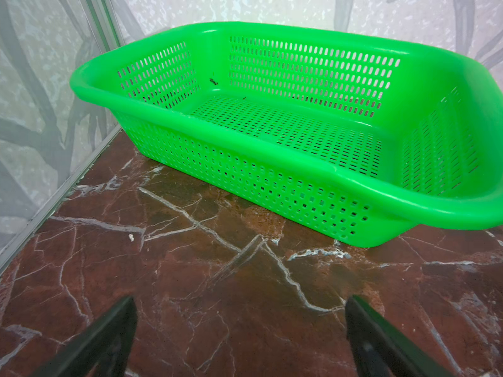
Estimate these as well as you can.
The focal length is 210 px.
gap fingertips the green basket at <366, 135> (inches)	11.4
